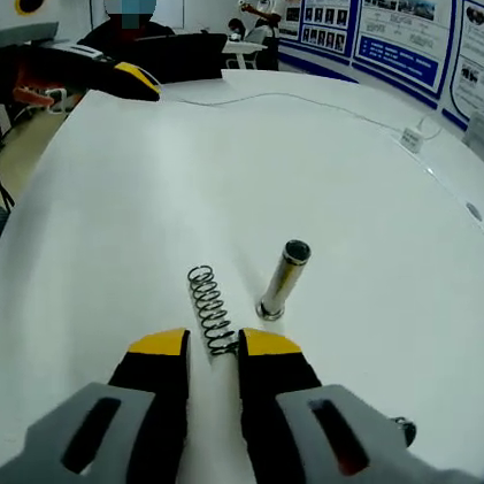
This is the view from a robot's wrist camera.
- the coiled metal spring real width: 1.7 centimeters
